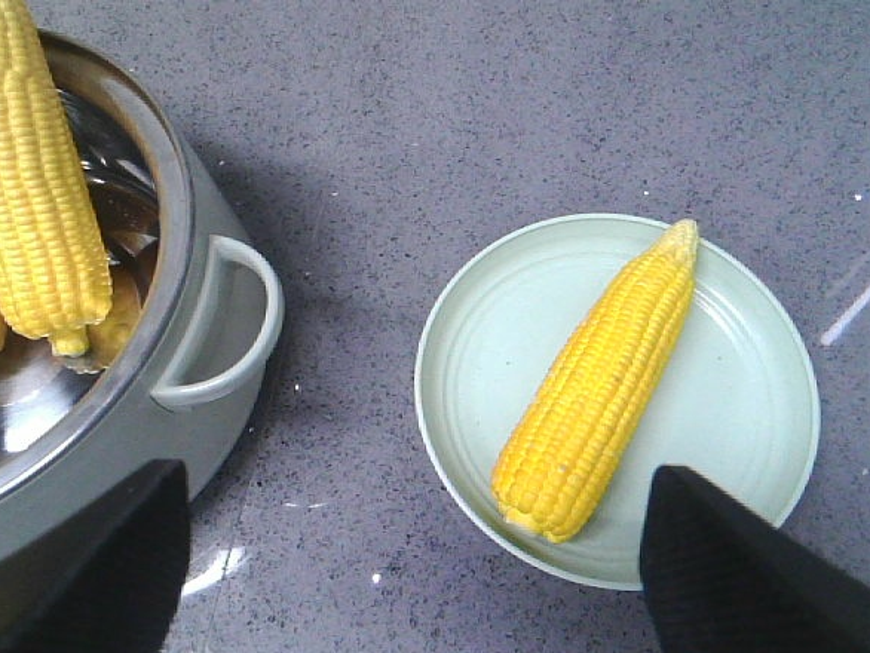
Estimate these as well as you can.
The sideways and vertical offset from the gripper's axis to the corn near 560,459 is 6.4 centimetres right and 10.3 centimetres down.
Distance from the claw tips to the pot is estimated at 18.8 centimetres.
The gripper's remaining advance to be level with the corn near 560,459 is 19.1 centimetres.
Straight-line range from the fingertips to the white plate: 30.7 centimetres.
